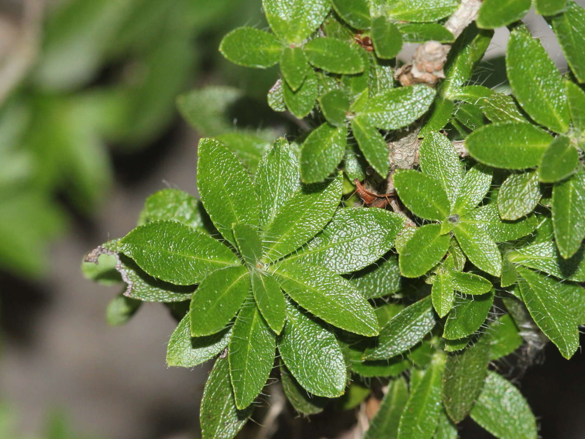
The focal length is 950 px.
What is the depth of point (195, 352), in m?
0.118
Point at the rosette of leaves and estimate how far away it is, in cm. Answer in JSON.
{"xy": [263, 279], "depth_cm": 11.7}
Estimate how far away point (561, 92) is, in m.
0.112
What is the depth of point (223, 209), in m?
0.118
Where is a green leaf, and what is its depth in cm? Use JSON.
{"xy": [175, 252], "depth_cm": 11.6}
